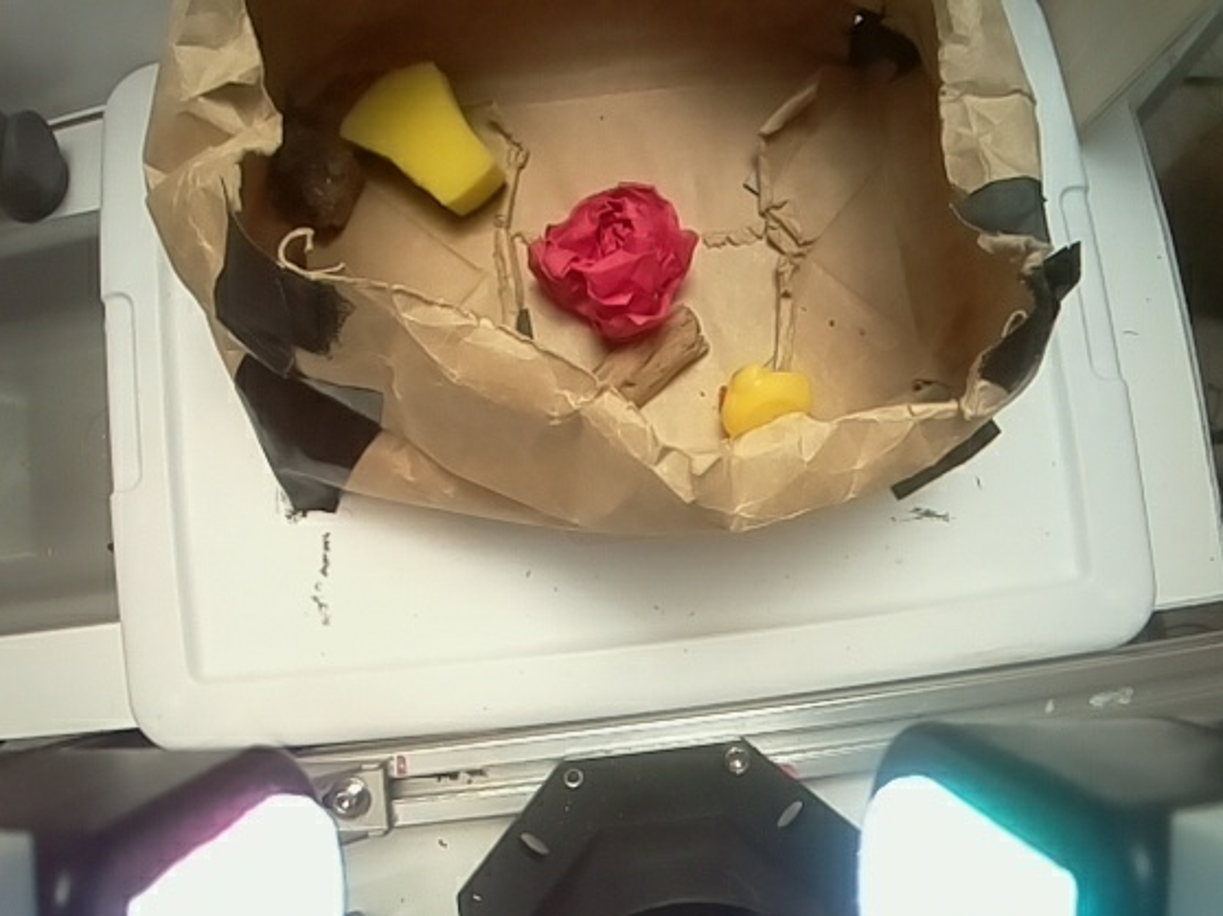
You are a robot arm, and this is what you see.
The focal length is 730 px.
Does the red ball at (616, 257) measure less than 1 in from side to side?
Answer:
nope
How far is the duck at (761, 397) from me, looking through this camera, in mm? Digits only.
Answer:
263
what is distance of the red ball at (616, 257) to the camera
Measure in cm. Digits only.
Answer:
24.7
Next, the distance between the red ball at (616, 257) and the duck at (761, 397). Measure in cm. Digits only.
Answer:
7.2
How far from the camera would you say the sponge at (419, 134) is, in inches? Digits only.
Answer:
10.4
